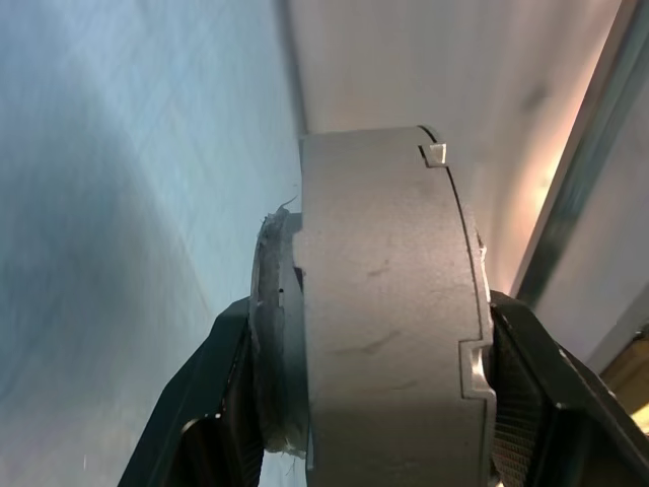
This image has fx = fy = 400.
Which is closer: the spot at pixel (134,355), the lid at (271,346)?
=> lid at (271,346)
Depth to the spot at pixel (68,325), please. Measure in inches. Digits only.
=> 4.8
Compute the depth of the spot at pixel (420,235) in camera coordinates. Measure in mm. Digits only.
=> 73
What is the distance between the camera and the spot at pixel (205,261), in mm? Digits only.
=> 244
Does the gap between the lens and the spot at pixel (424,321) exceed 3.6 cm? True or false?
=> true
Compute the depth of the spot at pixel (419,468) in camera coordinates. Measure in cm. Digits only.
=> 6.6
